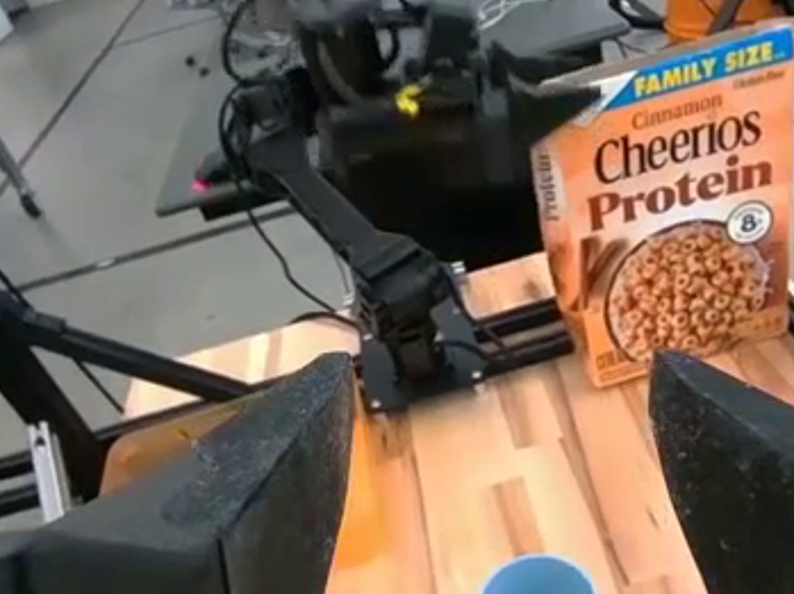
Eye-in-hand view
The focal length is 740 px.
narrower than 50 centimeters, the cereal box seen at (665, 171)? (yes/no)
Yes.
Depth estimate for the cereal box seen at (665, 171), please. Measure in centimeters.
62.2
